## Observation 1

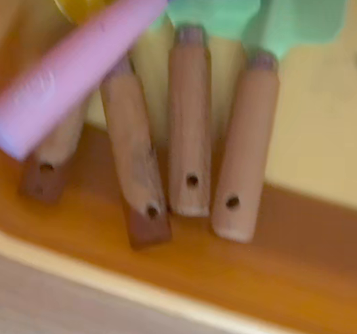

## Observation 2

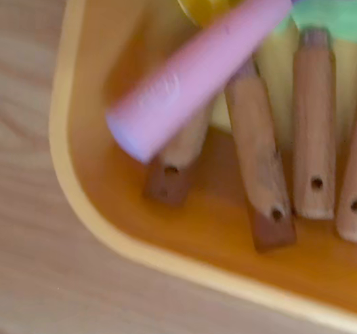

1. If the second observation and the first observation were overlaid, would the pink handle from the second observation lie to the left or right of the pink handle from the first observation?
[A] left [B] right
B
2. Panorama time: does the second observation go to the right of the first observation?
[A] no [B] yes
A
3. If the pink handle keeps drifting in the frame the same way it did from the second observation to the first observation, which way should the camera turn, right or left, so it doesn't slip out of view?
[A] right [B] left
B
